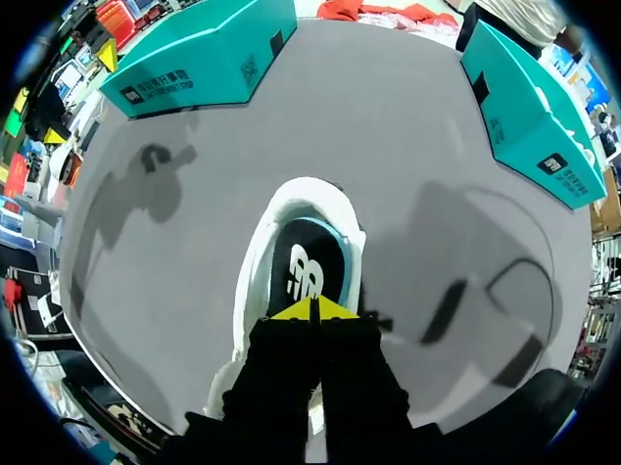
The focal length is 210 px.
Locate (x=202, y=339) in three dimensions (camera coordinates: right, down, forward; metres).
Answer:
(-0.135, 0.135, 0.210)

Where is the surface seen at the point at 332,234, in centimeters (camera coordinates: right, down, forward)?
(1.3, 0.1, 12.2)

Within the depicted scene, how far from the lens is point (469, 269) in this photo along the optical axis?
19.7cm

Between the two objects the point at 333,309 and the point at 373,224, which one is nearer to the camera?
the point at 333,309

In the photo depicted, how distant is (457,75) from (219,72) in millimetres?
440

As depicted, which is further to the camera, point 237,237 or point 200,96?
point 200,96

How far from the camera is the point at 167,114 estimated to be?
11.16 inches

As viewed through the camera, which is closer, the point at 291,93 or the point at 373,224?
the point at 373,224

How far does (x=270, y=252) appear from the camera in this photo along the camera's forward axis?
14.7 cm

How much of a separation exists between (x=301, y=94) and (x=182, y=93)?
20.2cm

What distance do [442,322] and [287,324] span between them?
0.690ft

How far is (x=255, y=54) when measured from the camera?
0.220 metres

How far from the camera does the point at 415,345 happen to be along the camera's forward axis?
18.9 cm

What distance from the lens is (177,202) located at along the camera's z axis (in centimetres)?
24.4

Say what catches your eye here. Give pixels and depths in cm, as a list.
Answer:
- black insole (306, 266): 13.8 cm

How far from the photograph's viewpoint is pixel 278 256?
14.8 cm

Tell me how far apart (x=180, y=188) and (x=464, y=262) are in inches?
15.14

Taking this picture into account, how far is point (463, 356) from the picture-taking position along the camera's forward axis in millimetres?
177
